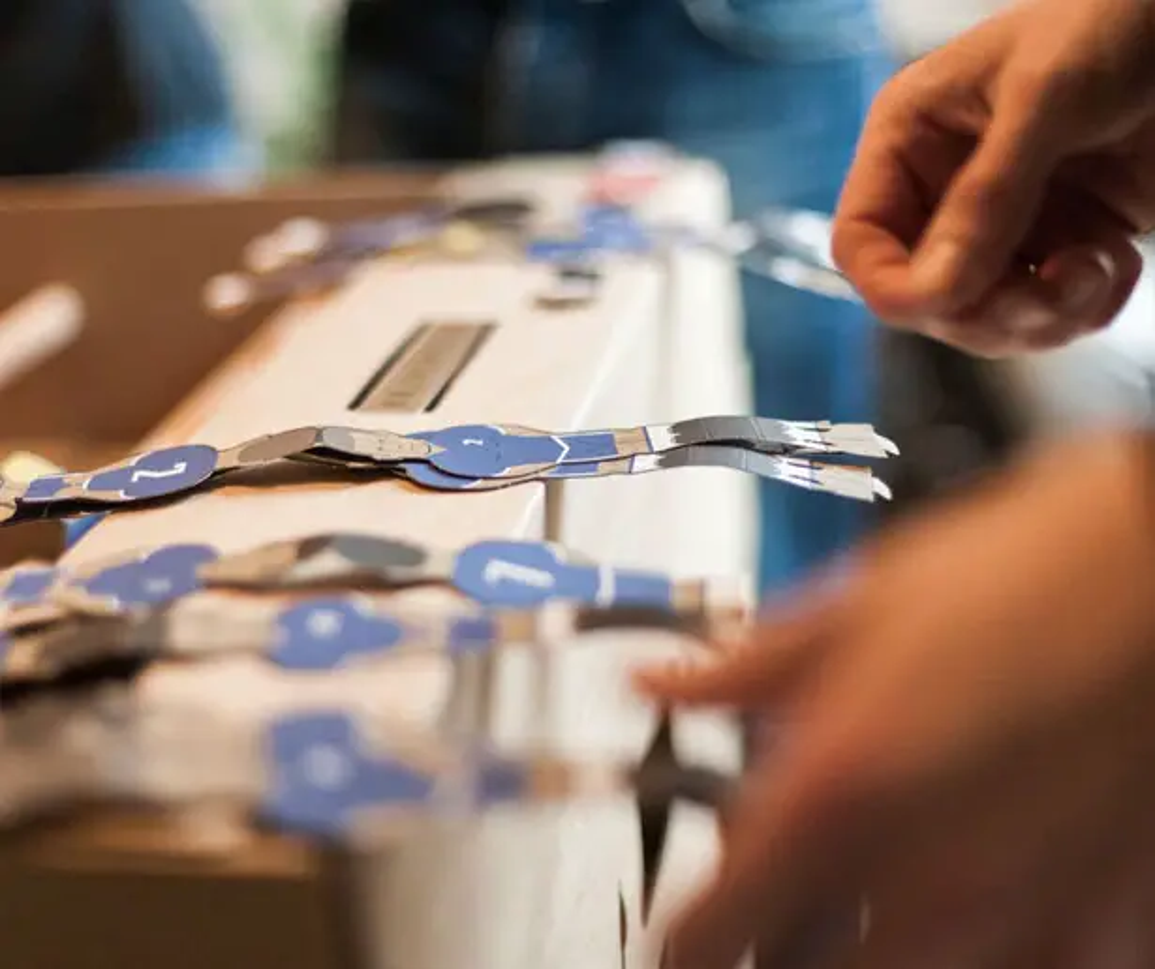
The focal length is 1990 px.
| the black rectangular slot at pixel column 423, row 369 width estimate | 2 cm |
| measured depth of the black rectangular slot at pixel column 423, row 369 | 54 cm |
